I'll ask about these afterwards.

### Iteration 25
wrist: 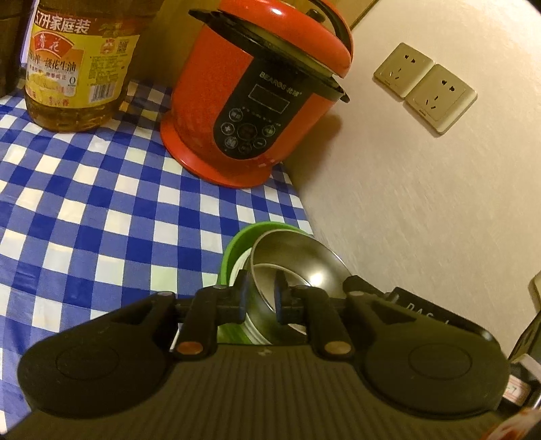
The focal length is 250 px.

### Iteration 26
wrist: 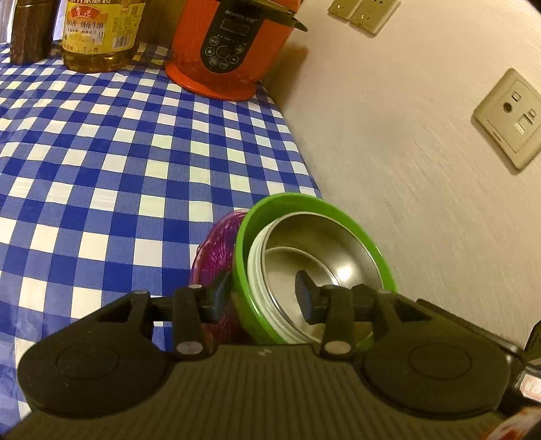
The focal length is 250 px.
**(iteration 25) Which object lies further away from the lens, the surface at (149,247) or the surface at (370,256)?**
the surface at (370,256)

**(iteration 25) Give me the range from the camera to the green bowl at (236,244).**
20.3 cm

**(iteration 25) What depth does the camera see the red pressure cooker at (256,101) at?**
25.7 cm

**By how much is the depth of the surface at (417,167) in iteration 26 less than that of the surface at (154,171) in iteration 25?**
4.2 cm

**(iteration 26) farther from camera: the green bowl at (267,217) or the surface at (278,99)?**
the surface at (278,99)

